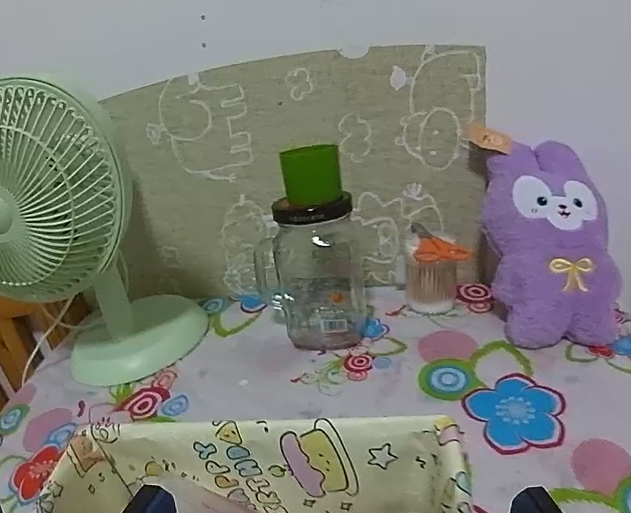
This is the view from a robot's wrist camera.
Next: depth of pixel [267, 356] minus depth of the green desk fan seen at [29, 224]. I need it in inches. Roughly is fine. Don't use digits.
Four inches
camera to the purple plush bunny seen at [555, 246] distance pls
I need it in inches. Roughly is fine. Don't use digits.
Fifteen inches
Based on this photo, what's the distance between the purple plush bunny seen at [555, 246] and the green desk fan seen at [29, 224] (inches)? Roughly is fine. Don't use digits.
Eighteen inches
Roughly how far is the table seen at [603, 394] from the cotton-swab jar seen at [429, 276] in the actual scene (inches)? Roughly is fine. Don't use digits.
Eight inches
